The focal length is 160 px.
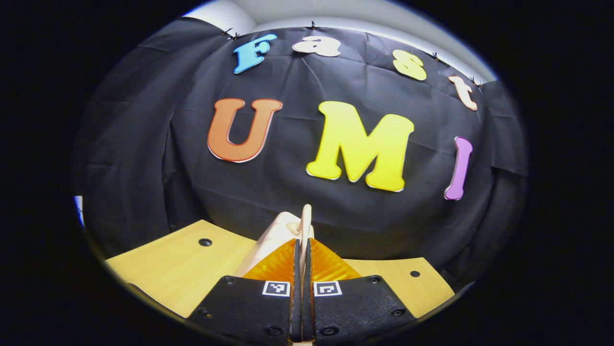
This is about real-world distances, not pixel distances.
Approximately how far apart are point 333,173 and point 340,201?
0.10 meters

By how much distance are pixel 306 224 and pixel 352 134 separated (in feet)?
1.27

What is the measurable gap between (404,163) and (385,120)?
175 mm

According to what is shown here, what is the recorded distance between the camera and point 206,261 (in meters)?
0.31

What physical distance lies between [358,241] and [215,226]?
567 millimetres

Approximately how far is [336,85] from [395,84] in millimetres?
246

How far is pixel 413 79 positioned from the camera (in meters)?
0.39

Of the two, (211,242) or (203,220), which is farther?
(203,220)

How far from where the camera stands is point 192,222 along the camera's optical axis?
0.56 meters

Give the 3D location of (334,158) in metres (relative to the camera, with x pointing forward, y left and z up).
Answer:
(0.460, -0.085, 0.056)

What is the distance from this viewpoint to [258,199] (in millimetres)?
500

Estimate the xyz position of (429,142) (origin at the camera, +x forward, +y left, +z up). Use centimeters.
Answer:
(40.8, -45.0, 13.6)

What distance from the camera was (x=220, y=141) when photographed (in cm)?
50.9

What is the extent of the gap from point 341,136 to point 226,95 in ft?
1.71

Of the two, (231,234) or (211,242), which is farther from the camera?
(231,234)

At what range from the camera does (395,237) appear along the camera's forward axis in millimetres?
456

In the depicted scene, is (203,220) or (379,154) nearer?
(379,154)

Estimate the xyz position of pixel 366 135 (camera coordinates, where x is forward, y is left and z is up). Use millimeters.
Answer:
(442, -190, 140)

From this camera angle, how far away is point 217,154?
1.683 feet

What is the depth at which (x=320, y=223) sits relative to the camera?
1.570ft

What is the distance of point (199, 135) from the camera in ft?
1.68
